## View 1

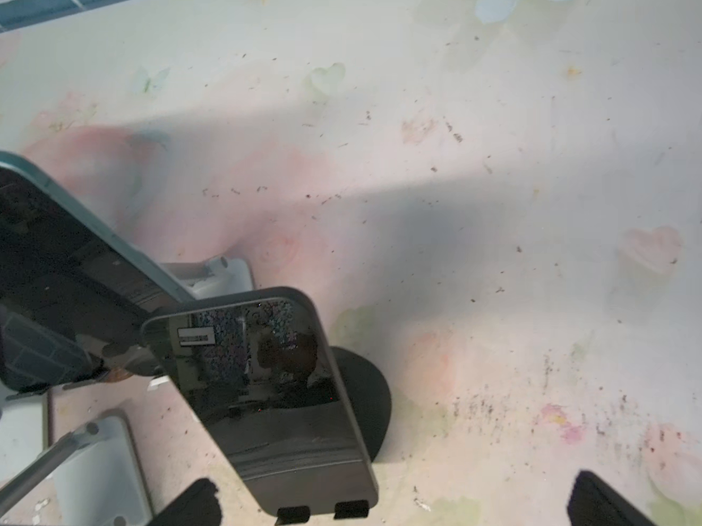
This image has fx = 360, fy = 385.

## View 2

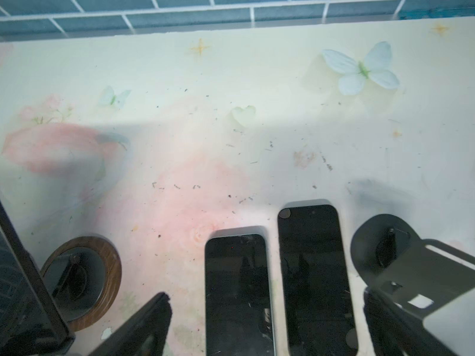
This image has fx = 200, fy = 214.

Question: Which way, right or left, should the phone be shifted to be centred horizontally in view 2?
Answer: Left.

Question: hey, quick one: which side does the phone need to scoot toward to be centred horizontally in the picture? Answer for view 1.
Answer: Right.

